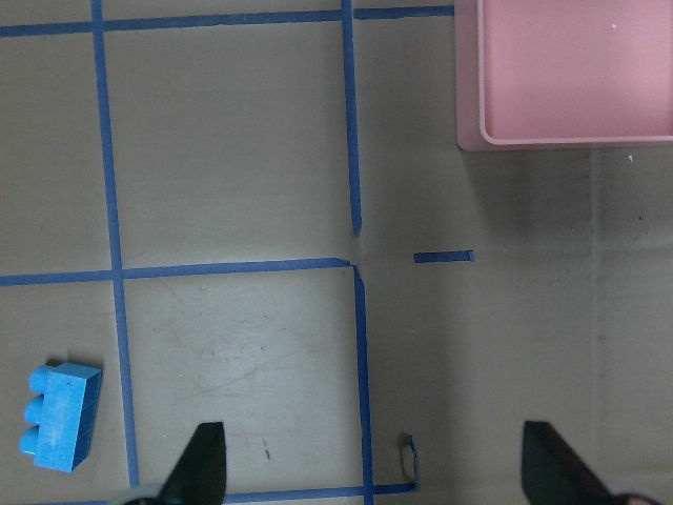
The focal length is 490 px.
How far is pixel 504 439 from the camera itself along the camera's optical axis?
505 millimetres

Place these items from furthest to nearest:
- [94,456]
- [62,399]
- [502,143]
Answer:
[94,456], [62,399], [502,143]

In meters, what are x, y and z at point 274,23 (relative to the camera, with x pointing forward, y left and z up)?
(0.473, 0.062, 0.224)

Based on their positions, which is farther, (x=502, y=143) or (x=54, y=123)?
(x=54, y=123)

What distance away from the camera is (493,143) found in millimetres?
379

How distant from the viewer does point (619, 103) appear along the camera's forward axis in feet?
1.578

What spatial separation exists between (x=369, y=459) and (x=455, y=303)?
184 mm

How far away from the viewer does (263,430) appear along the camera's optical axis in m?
0.500

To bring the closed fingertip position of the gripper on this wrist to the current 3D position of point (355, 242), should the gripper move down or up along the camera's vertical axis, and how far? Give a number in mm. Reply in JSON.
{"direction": "up", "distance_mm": 70}

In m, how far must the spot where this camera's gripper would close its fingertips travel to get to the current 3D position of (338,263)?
0.333

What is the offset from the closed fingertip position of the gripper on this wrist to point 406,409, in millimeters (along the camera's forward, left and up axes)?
(341, -57, -102)

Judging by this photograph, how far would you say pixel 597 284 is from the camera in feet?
1.627

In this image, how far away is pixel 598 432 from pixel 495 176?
0.946 ft

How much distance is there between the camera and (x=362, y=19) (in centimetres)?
47.4

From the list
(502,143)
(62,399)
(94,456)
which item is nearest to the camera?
(502,143)

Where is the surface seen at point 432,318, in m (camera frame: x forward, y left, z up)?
(0.495, -0.095, -0.065)

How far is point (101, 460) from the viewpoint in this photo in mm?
500

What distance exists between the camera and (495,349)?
1.636ft

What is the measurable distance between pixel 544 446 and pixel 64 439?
478 millimetres

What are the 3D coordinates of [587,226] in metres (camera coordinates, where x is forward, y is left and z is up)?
(0.492, -0.250, 0.028)

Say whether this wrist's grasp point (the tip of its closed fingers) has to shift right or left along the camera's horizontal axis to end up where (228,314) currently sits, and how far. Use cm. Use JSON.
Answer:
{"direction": "left", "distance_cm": 12.4}

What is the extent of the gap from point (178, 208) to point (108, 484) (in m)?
0.294

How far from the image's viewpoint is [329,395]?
1.637 feet

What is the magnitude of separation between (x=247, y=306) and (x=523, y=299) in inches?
10.99

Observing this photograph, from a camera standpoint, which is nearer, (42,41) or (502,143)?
(502,143)

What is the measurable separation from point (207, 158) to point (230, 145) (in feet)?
0.085
